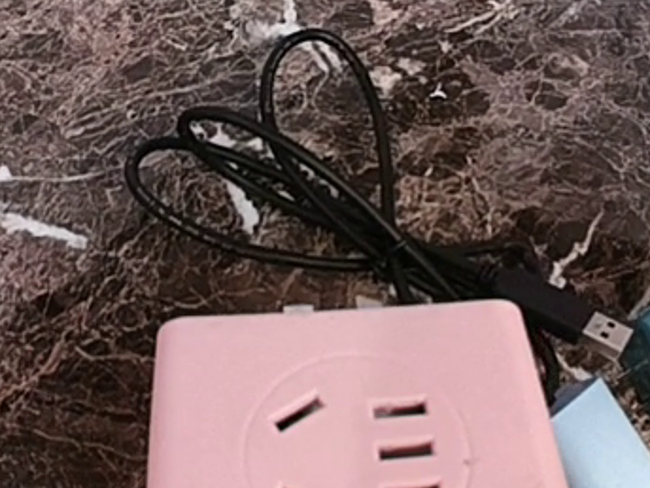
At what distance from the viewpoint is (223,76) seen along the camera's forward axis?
230 millimetres

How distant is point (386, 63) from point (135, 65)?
0.315ft

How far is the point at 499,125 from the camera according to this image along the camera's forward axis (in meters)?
0.241

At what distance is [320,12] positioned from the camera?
0.815 ft

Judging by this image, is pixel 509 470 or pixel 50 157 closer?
pixel 509 470

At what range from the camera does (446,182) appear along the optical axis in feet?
0.747

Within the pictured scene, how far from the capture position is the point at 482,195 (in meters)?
0.228

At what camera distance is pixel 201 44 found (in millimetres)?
234

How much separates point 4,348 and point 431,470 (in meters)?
0.150

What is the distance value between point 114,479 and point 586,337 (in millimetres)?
138

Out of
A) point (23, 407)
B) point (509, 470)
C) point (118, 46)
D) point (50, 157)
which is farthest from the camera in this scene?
point (118, 46)

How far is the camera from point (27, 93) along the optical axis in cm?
21.5

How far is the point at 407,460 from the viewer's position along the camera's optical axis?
84mm

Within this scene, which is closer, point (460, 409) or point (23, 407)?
point (460, 409)

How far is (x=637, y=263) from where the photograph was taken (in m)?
0.227

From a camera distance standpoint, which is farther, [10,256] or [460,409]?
[10,256]

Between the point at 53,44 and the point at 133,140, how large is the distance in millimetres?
55

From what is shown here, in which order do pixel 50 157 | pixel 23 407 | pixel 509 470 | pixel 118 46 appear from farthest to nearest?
pixel 118 46
pixel 50 157
pixel 23 407
pixel 509 470

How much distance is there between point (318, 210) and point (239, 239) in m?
0.028

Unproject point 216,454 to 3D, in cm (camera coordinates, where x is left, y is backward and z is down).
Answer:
(1.5, -8.5, 2.9)

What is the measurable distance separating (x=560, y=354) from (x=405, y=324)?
132mm

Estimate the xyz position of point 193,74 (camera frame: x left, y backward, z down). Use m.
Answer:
(0.049, -0.229, -0.061)

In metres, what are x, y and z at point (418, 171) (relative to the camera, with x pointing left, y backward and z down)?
(-0.033, -0.227, -0.026)
